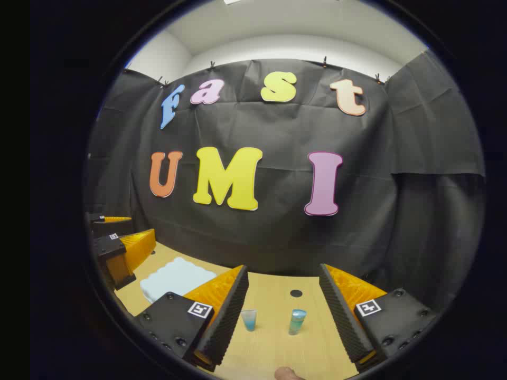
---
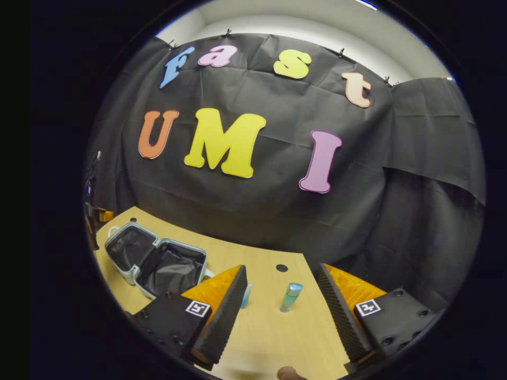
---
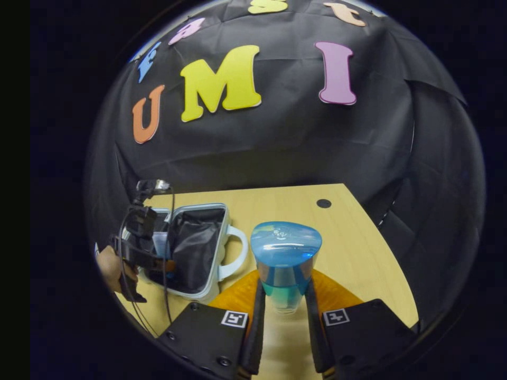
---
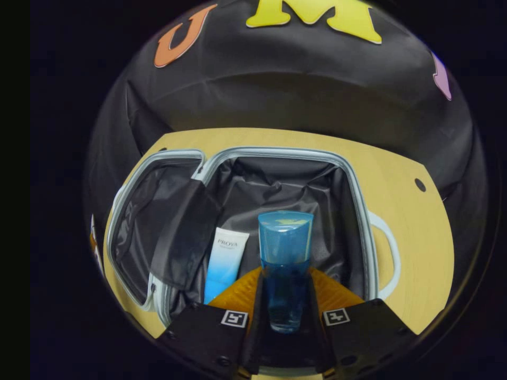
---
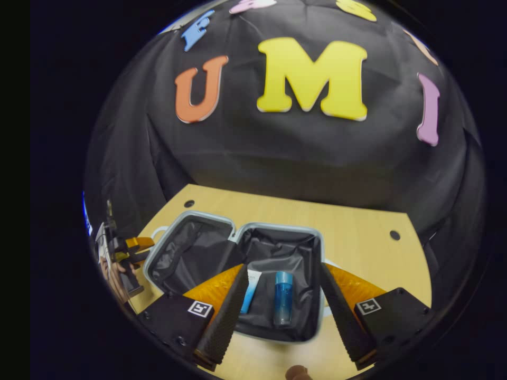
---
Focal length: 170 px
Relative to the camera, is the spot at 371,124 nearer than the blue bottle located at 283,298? No.
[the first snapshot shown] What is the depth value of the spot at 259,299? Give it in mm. Its depth is about 594 millimeters.
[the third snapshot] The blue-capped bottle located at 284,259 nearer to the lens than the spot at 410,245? Yes.
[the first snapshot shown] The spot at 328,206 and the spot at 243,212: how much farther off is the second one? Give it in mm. 109 millimeters more distance.
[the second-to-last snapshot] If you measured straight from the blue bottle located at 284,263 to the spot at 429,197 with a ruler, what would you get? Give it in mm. Estimated: 461 millimeters.
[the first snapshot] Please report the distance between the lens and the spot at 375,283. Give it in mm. I'd say 697 millimeters.
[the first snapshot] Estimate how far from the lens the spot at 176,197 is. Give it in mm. 941 millimeters, roughly.
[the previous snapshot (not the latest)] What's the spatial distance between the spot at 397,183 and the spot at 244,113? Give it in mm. Around 512 millimeters, point to point.
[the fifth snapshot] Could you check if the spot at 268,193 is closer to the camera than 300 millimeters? No.
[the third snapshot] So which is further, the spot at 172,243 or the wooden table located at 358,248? The spot at 172,243 is more distant.
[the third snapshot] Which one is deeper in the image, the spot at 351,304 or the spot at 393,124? That's the spot at 393,124.
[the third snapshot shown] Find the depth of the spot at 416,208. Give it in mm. It's 593 millimeters away.
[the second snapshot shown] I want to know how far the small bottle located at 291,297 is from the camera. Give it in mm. Looks like 408 millimeters.
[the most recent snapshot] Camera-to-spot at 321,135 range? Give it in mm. Close to 528 millimeters.
